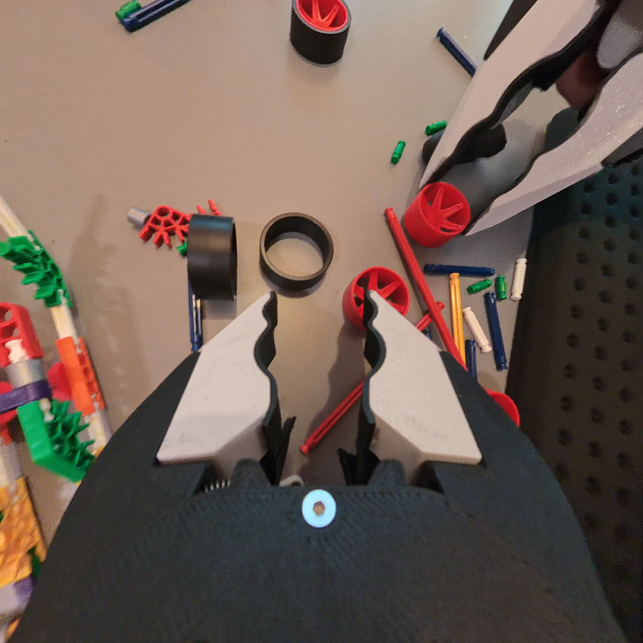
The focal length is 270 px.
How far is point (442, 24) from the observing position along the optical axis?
0.243 metres

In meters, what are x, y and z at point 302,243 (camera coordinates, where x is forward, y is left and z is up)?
(0.176, 0.012, 0.051)

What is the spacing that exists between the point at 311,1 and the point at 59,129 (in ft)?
0.639

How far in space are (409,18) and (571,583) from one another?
1.193 feet

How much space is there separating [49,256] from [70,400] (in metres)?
0.071

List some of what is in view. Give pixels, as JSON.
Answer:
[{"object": "black ring", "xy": [296, 251]}]

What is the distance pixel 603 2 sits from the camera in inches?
4.62

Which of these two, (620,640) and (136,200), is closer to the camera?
(620,640)

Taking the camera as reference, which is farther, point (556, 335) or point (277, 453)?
point (556, 335)

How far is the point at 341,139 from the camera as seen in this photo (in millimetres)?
198

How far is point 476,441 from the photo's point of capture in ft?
0.211

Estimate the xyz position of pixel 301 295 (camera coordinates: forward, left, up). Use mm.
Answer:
(170, 12, 16)

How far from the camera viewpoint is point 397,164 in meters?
0.204

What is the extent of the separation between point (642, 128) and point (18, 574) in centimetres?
31.9

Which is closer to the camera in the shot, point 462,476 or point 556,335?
point 462,476

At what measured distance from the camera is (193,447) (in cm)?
6.3

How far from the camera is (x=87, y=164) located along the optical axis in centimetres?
15.6

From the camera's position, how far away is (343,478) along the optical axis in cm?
15.5
